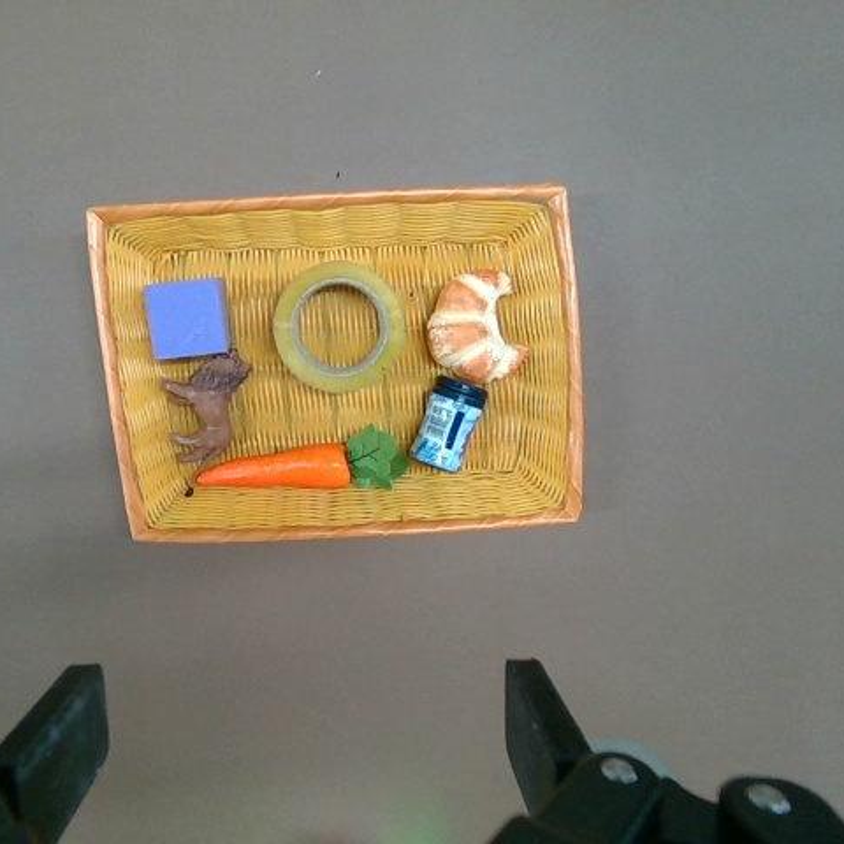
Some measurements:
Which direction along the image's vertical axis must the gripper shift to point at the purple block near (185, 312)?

Up, toward the purple block near (185, 312).

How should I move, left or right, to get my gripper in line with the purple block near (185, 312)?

Left, that's it.

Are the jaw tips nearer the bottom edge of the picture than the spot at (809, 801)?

No.

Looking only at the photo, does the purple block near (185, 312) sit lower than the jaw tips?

No.

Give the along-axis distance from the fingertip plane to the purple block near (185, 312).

Roughly 0.405 meters.

